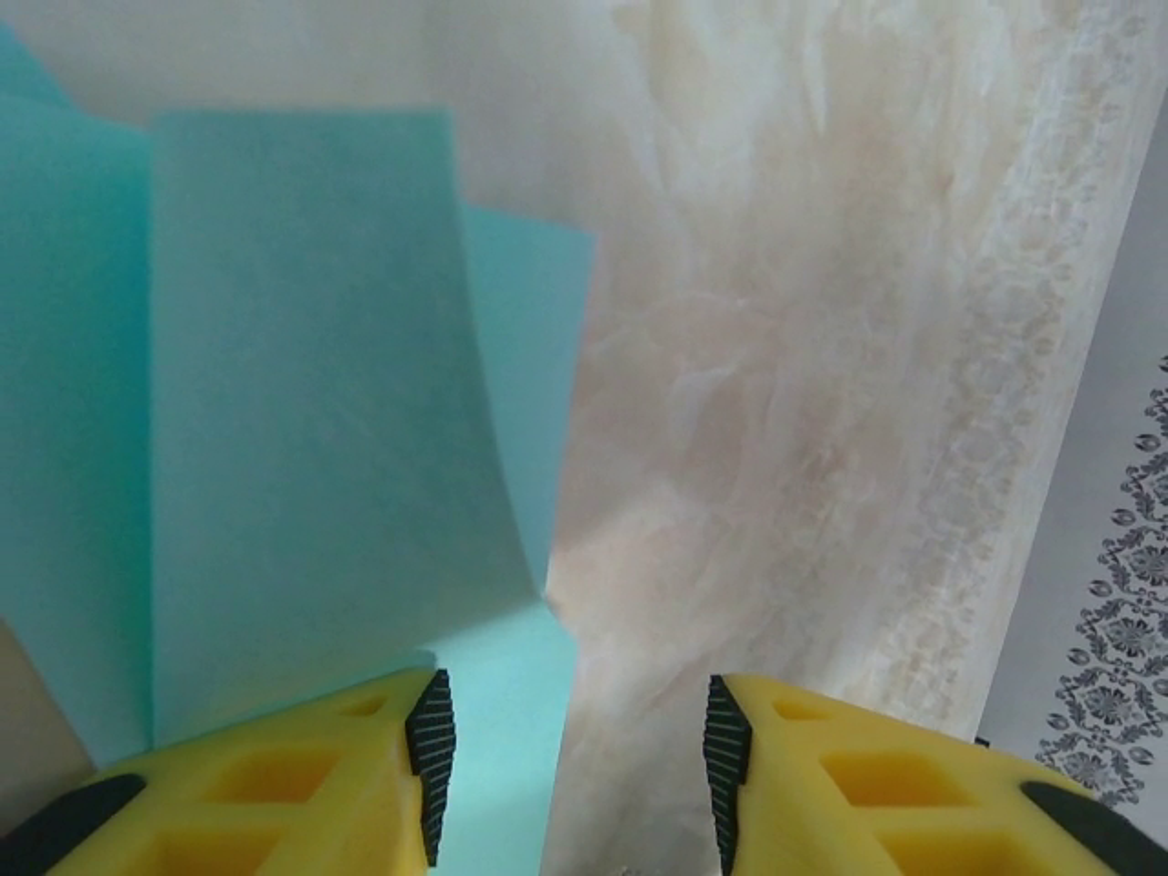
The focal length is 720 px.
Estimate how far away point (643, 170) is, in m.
0.10
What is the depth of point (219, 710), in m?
0.07
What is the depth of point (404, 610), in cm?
8.7
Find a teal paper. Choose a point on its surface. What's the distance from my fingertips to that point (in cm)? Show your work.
Where the fingertips would meet: at (578, 706), depth: about 9.4 cm
Teal paper: at (75, 519), depth: about 6.0 cm
Ahead = object depth - fingertip depth = 6.0 - 9.4 = -3.4 cm
Right of the fingertips: about -4.3 cm
Down from the fingertips: about -2.8 cm
Straight-line distance = sqrt(ahead^2 + right^2 + down^2) = sqrt((-3.4)^2 + (-4.3)^2 + (-2.8)^2) = 6.2 cm
